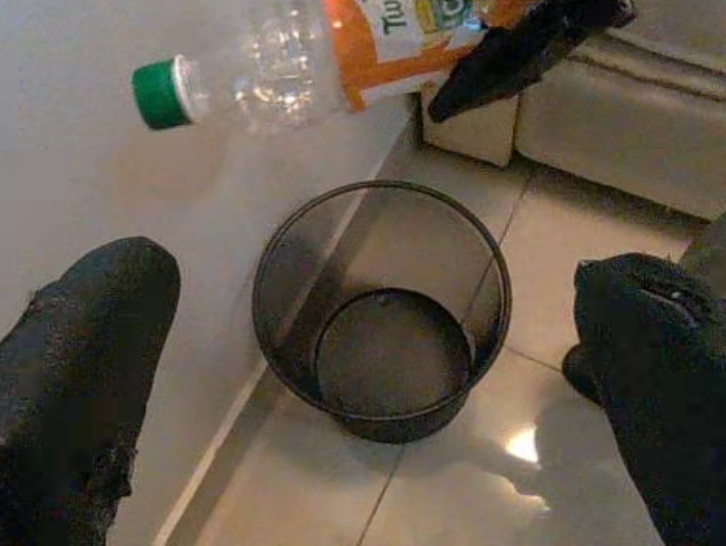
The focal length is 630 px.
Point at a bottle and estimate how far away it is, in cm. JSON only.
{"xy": [365, 45], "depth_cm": 25.6}
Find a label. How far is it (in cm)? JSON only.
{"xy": [402, 30], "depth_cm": 25.1}
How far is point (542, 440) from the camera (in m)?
0.74
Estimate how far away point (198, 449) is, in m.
0.67
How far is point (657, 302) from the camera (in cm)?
7.9
